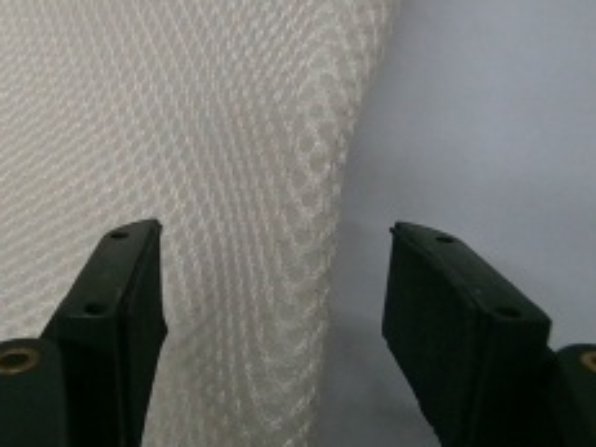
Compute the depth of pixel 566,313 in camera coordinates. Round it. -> Approximately 13 centimetres.
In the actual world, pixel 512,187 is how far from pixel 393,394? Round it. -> 6 centimetres
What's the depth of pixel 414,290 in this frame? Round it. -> Estimated at 9 centimetres.
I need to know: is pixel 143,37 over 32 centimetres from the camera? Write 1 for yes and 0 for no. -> 0
